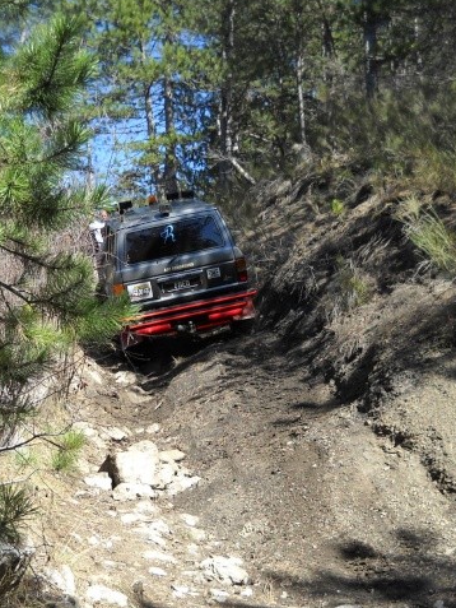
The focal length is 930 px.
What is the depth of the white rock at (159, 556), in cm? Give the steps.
Endpoints: (142, 554), (175, 558)
True size ≈ 22.6 cm
Size in pixels = sqrt((175 - 142)^2 + (558 - 554)^2) = 33 px
Distance = focal length * true size / size in pixels = 930 * 22.6 / 33 = 636.9 cm
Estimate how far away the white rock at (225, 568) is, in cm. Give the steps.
Endpoints: (200, 568), (247, 572)
True size ≈ 32.2 cm
Size in pixels = sqrt((247 - 200)^2 + (572 - 568)^2) = 47 px
Distance = focal length * true size / size in pixels = 930 * 32.2 / 47 = 637.1 cm
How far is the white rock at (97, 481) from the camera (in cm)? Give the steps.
Endpoints: (83, 481), (112, 481)
True size ≈ 24.3 cm
Size in pixels = 112 - 83 = 29 px
Distance = focal length * true size / size in pixels = 930 * 24.3 / 29 = 779.3 cm
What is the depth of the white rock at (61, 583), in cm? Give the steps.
Endpoints: (65, 564), (65, 595)
True size ≈ 18.6 cm
Size in pixels = 595 - 564 = 31 px
Distance = focal length * true size / size in pixels = 930 * 18.6 / 31 = 558.0 cm
